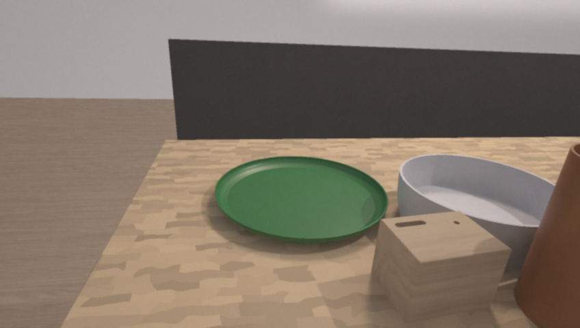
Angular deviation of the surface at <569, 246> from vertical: 0°
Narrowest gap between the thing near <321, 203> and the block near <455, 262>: 3 centimetres
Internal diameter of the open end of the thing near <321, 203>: 18 centimetres
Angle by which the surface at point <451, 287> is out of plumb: 0°
